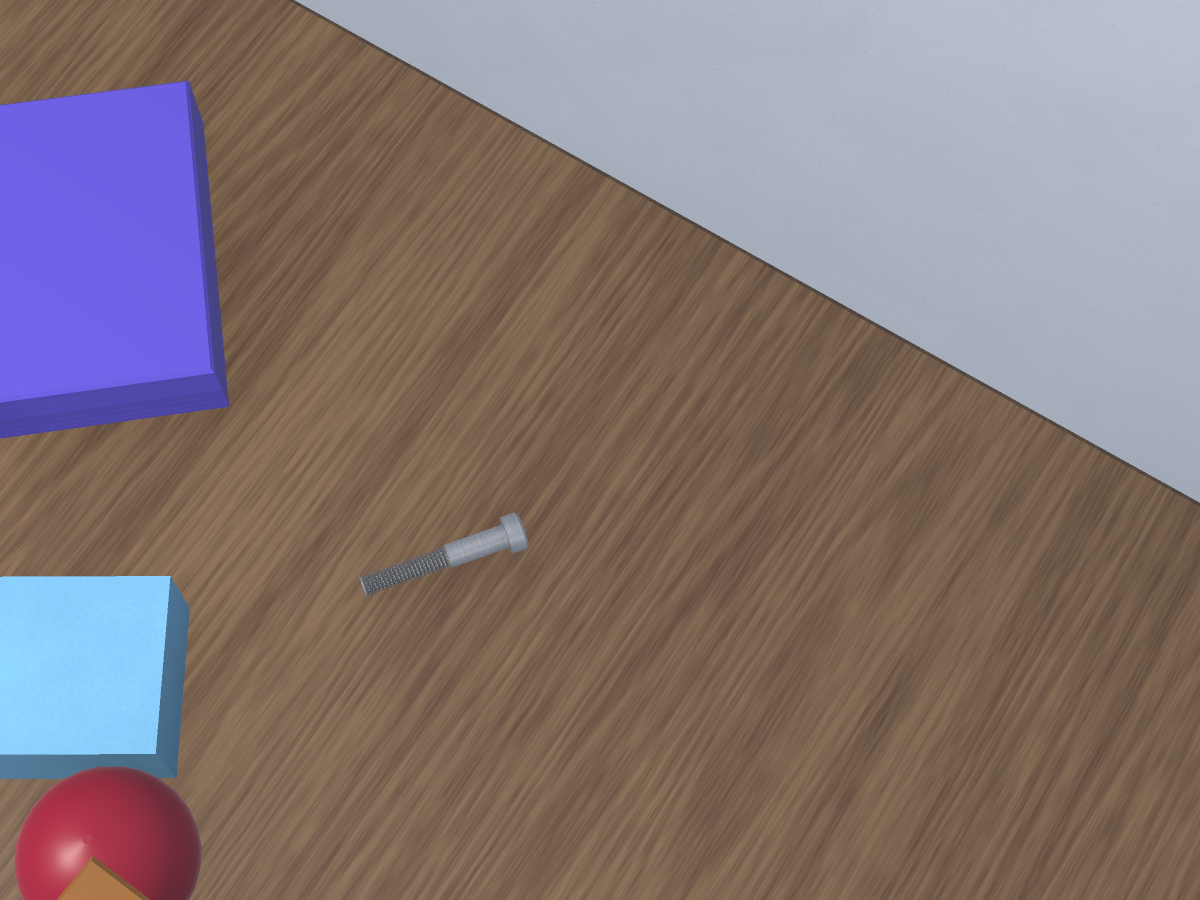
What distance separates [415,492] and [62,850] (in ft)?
0.406

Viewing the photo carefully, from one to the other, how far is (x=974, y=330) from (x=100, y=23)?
0.545m

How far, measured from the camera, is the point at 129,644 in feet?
1.454

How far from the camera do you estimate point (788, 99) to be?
2.930 ft

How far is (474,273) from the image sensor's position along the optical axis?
1.661ft

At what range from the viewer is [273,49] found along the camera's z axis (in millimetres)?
533

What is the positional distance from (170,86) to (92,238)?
0.047 m

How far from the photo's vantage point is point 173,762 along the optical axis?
0.452 metres

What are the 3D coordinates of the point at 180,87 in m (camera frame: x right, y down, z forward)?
(-0.108, -0.093, 0.502)

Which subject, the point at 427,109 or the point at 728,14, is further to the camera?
the point at 728,14

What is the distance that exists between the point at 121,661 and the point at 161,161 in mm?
132

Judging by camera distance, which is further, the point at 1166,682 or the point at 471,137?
the point at 471,137

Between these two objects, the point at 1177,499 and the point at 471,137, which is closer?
the point at 1177,499

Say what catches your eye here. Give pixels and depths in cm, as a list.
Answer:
- bolt (452, 554): 46.9 cm

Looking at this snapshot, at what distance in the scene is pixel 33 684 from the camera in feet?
1.442

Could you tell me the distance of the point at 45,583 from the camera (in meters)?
0.449

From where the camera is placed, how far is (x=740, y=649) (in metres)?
0.468

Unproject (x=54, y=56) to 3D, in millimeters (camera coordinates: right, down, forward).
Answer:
(-149, -107, 531)
